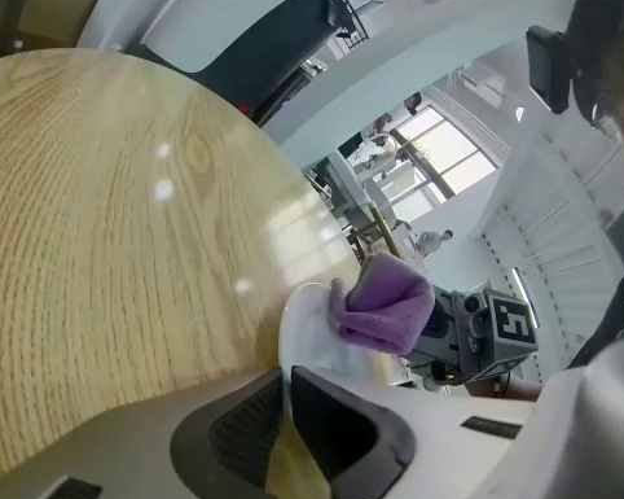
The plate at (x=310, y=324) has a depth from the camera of 5.8 inches.
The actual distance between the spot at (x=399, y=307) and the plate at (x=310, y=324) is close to 2.8 inches.
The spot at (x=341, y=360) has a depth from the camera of 6.2 inches.
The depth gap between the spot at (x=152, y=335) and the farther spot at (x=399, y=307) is 3.3 inches.
